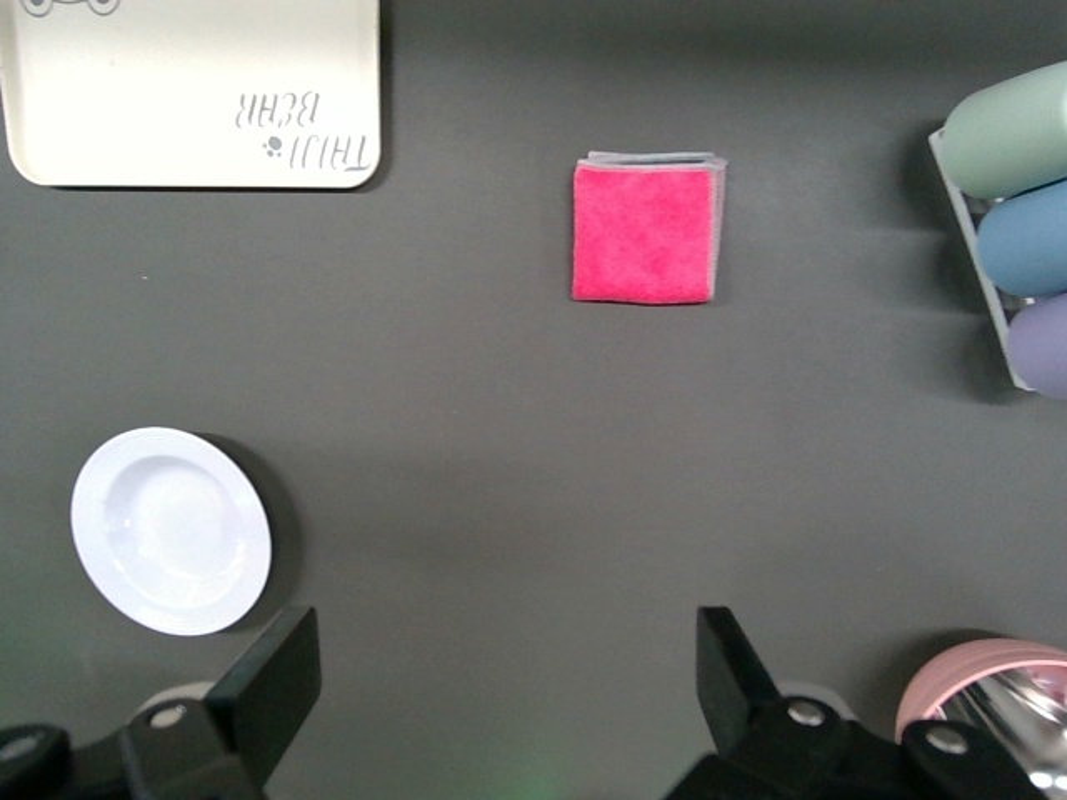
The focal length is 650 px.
- Which side edge of the frame is the plate at (169, 520) farthest from: left or right?
- right
- Which way should the gripper drift, right or left, to bump into the plate at (169, 520)?
- left
